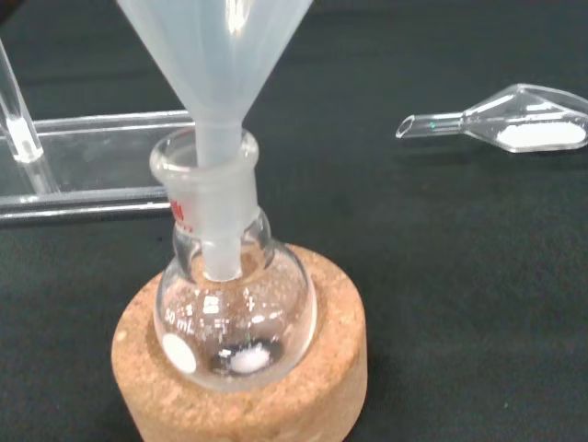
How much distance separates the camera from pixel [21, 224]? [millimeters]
Its depth is about 285 mm.
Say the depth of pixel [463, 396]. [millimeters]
181 mm, roughly.
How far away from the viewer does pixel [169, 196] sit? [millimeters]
Depth: 144 mm.
